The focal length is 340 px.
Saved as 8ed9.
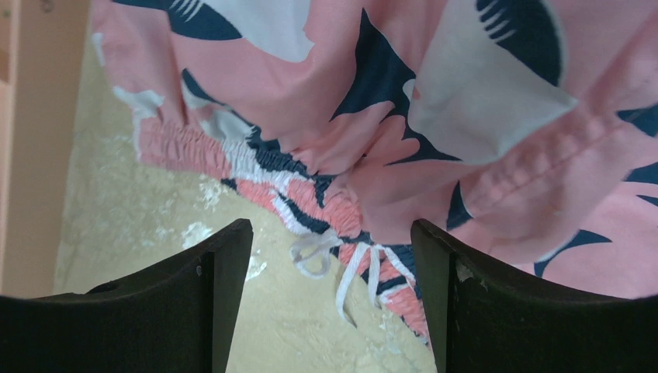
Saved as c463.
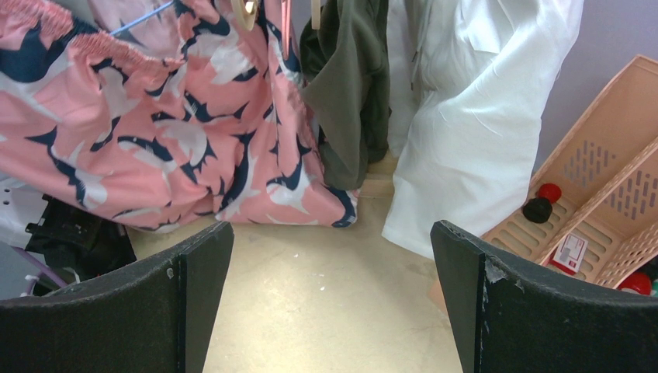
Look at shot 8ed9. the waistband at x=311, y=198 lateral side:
left
